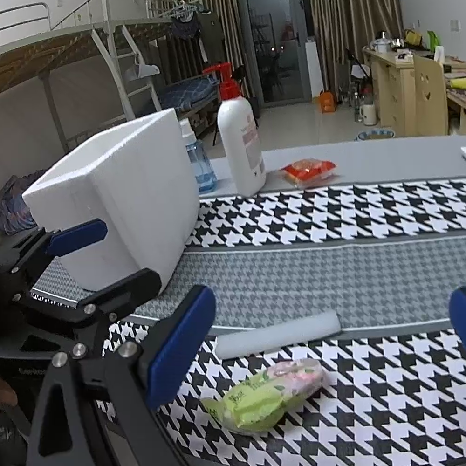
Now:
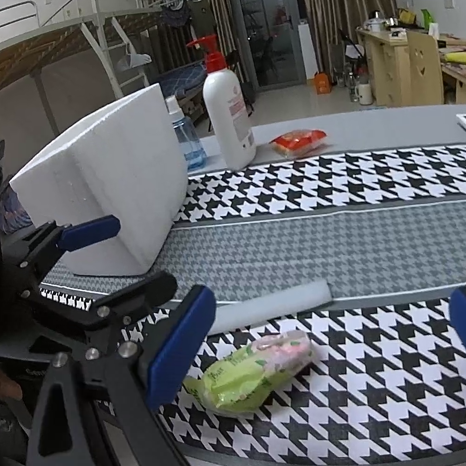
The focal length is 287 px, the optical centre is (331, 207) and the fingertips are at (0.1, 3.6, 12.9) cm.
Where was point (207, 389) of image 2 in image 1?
[229, 411]
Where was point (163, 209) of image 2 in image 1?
[176, 232]
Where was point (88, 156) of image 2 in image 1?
[107, 182]
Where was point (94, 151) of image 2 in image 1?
[113, 176]
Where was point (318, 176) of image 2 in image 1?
[327, 208]
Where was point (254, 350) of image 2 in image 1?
[271, 376]
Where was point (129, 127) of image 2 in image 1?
[145, 152]
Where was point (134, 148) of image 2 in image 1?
[150, 173]
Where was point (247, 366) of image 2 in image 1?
[266, 390]
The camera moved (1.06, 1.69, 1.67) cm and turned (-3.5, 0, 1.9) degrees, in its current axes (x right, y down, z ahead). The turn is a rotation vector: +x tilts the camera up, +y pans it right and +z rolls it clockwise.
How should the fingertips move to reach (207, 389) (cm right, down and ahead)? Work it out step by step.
Same point in image 1: (229, 411)
Lens distortion: too large to triangulate
Depth by eye ≈ 12.8 cm
Right of the camera ≈ -7.1 cm
Down from the camera ≈ 10.5 cm
Offset = (right, down, depth) - fingertips = (-7.1, 10.5, 12.8) - (0.1, 3.6, 12.9) = (-7.2, 6.9, -0.1) cm
Between the fingers? no
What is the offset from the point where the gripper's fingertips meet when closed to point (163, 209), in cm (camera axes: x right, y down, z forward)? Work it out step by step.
Same point in image 1: (176, 232)
Lens distortion: too large to triangulate
Depth by eye ≈ 30.3 cm
Right of the camera ≈ -20.2 cm
Down from the camera ≈ 0.2 cm
Offset = (right, down, depth) - fingertips = (-20.2, 0.2, 30.3) - (0.1, 3.6, 12.9) = (-20.3, -3.4, 17.4) cm
Between the fingers? no
